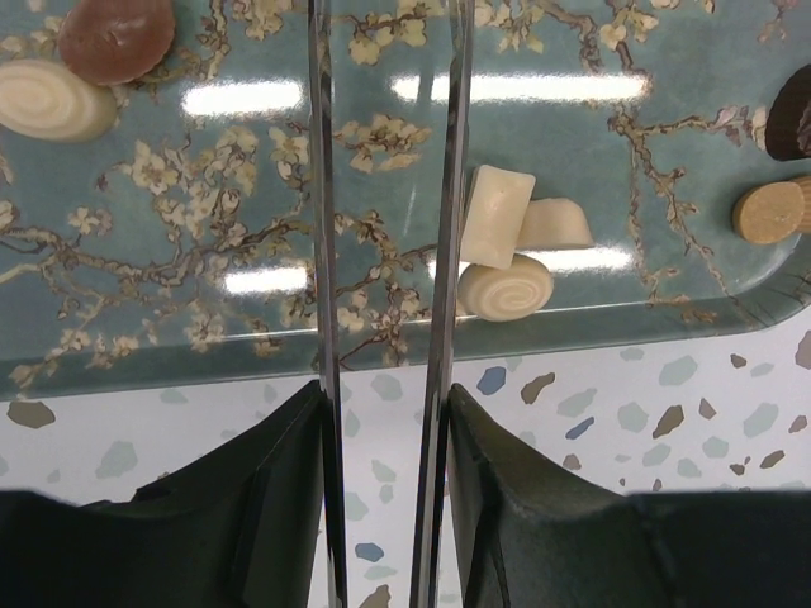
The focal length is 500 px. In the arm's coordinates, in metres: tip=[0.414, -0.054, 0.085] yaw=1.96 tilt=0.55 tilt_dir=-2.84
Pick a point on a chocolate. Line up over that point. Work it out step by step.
Chocolate: pixel (790, 117)
Where the gripper would land: (384, 321)
Error right in the image ≈ 0.155 m
Error up in the image ≈ 0.083 m
Image right, in the arm's axes = (cos(yaw), sin(yaw)) = (cos(1.96), sin(1.96)) = (-0.379, 0.925)
Image up, in the arm's axes = (-sin(yaw), cos(yaw)) = (-0.925, -0.379)
Move = error right × image right + error up × image up = 0.155 × (-0.379, 0.925) + 0.083 × (-0.925, -0.379) = (-0.136, 0.112) m
Goal = tip + move = (0.414, -0.054) + (-0.136, 0.112) = (0.278, 0.058) m
Length of the move = √((-0.136)² + 0.112²) = 0.176 m
Lined up to begin with (within 0.02 m)? 0.176 ≥ 0.02, so no
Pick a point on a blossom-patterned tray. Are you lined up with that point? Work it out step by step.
Blossom-patterned tray: pixel (156, 252)
Where the gripper would land: (384, 321)
Error right in the image ≈ -0.088 m
Error up in the image ≈ 0.030 m
Image right, in the arm's axes = (cos(yaw), sin(yaw)) = (cos(1.96), sin(1.96)) = (-0.379, 0.925)
Image up, in the arm's axes = (-sin(yaw), cos(yaw)) = (-0.925, -0.379)
Move = error right × image right + error up × image up = -0.088 × (-0.379, 0.925) + 0.030 × (-0.925, -0.379) = (0.006, -0.093) m
Goal = tip + move = (0.414, -0.054) + (0.006, -0.093) = (0.420, -0.147) m
Length of the move = √(0.006² + (-0.093)²) = 0.093 m
Lined up (within 0.02 m)? 0.093 ≥ 0.02, so no
